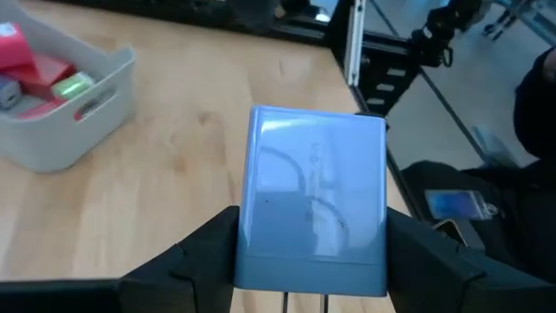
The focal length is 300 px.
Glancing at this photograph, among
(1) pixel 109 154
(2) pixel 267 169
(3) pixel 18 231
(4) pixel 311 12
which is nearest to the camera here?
(2) pixel 267 169

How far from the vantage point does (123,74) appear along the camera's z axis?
302 mm

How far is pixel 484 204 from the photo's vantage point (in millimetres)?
613

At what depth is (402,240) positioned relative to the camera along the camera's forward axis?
82mm

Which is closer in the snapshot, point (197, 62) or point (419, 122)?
point (197, 62)

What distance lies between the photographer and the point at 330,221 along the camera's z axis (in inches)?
3.57

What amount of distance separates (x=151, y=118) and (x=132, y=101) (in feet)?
0.101

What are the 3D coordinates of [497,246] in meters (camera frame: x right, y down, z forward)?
(0.406, 0.167, 0.553)

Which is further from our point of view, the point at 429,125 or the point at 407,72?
the point at 429,125

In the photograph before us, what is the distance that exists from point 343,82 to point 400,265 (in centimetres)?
50.2

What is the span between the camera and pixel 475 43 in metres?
3.538

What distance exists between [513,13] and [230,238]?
4347 mm

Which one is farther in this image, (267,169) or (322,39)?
(322,39)

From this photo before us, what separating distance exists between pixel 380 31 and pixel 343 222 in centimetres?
71.6

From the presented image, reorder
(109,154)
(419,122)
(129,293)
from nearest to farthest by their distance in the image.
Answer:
(129,293) < (109,154) < (419,122)

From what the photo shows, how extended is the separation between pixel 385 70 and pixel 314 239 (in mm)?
671

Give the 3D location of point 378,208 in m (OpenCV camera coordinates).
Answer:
(0.031, 0.016, 0.092)

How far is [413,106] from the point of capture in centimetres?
232.8

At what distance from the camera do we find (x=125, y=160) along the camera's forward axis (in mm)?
324

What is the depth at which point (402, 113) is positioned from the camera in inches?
87.06

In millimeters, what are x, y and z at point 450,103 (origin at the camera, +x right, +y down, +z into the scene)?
(1411, -432, 2475)

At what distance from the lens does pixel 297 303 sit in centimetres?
28.1

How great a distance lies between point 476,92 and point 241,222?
3.257 metres
